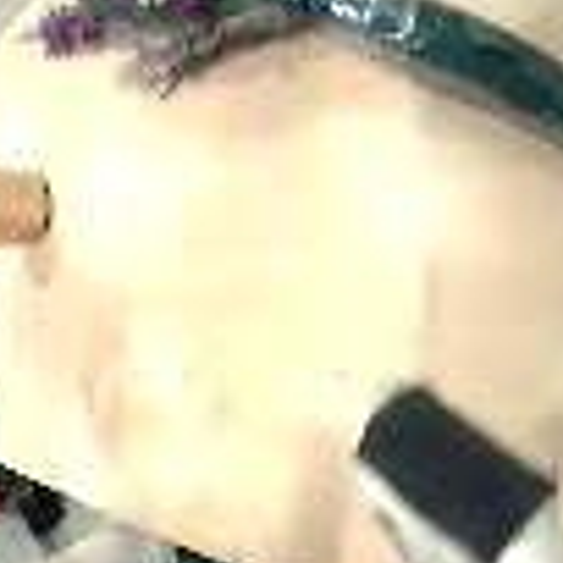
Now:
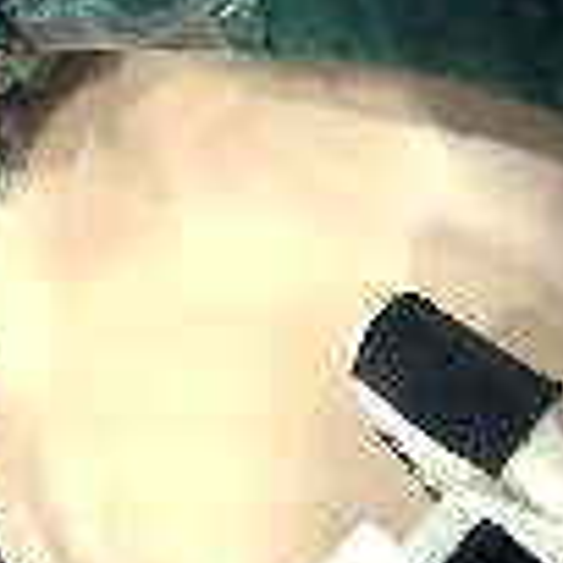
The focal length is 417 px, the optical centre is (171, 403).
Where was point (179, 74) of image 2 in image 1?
[344, 56]
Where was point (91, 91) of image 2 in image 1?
[285, 43]
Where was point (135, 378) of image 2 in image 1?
[270, 208]
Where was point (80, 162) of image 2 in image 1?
[257, 84]
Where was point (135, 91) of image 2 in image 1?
[313, 56]
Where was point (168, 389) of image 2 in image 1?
[297, 212]
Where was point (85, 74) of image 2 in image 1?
[276, 37]
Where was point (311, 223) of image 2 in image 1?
[401, 131]
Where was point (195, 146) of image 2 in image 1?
[347, 90]
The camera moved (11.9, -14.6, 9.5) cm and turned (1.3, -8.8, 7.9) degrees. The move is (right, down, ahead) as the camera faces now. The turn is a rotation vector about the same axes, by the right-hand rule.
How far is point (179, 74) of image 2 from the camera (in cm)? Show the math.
In image 1: (344, 56)
Lens distortion: too large to triangulate
Depth ≈ 12.0 cm
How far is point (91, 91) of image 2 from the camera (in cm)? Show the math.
In image 1: (285, 43)
Lens distortion: too large to triangulate
Depth ≈ 15.4 cm
